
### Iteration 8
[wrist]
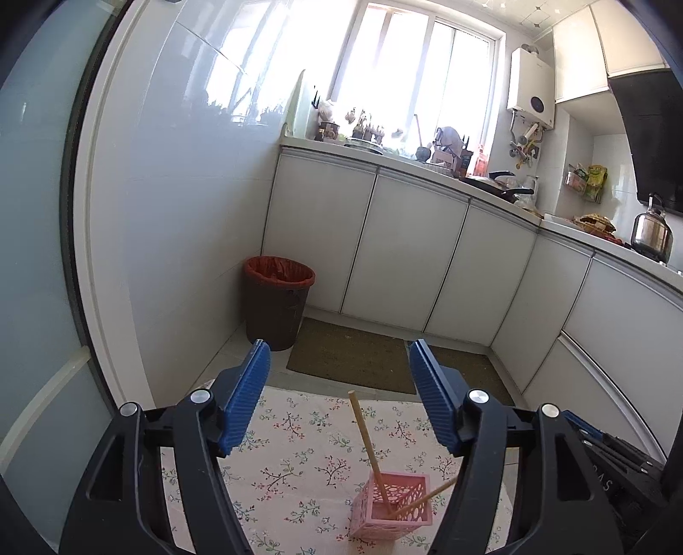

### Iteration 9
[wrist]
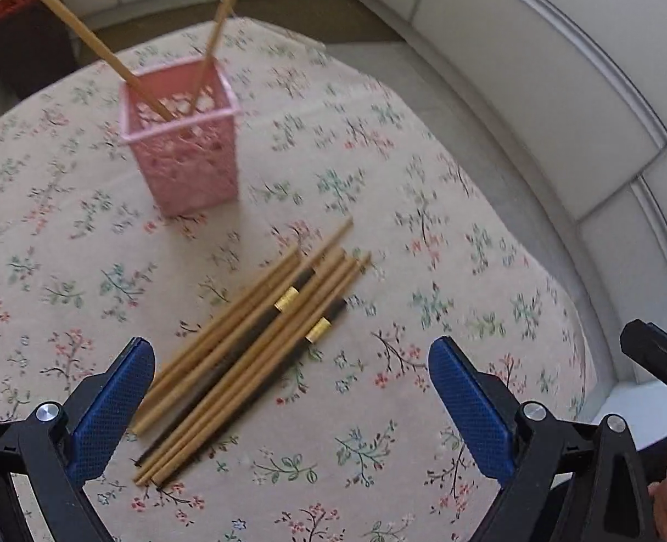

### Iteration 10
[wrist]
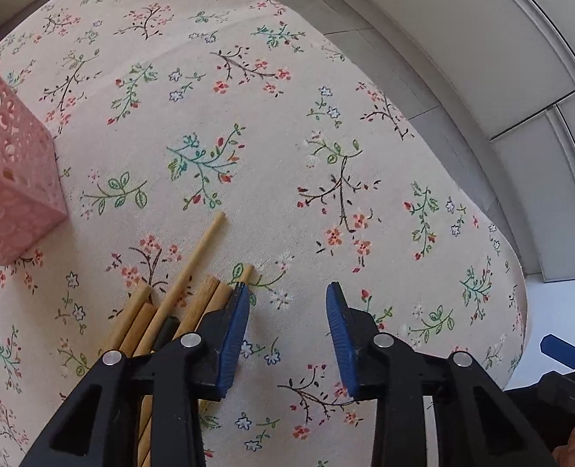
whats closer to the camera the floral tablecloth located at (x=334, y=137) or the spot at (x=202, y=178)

The spot at (x=202, y=178)

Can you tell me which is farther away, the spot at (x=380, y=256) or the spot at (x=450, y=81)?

The spot at (x=450, y=81)

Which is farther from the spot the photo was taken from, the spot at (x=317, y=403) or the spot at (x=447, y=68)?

The spot at (x=447, y=68)

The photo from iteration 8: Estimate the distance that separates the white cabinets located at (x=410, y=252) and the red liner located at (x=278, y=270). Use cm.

54 cm

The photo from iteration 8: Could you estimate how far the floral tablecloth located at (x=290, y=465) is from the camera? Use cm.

32 cm

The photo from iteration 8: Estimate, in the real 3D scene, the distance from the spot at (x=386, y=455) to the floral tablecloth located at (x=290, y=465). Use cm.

16 cm

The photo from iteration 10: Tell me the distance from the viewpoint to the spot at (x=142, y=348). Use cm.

11 cm

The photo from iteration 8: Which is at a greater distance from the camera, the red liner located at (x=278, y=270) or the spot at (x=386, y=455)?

The red liner located at (x=278, y=270)

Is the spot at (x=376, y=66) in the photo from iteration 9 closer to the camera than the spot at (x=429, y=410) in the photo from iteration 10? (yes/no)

No

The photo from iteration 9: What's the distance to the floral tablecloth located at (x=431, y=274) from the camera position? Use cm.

28 cm

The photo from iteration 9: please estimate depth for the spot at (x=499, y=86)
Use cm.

66 cm

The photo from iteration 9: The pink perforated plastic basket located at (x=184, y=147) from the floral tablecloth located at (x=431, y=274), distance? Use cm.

22 cm

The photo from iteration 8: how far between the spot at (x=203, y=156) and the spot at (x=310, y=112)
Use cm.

87 cm

